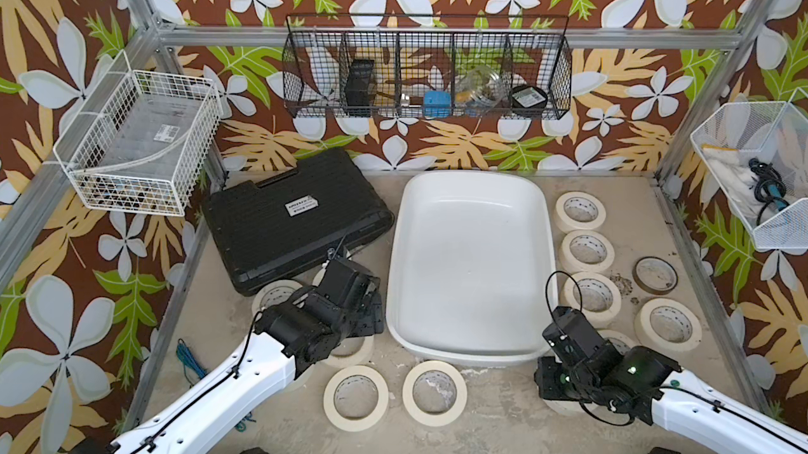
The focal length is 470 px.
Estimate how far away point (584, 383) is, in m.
0.658
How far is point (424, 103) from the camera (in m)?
0.973
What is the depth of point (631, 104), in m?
1.119
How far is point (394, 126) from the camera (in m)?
1.165
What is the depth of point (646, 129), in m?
1.174
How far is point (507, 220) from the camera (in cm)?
113.5
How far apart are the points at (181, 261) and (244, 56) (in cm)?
49.8
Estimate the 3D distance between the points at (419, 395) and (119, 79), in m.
0.780
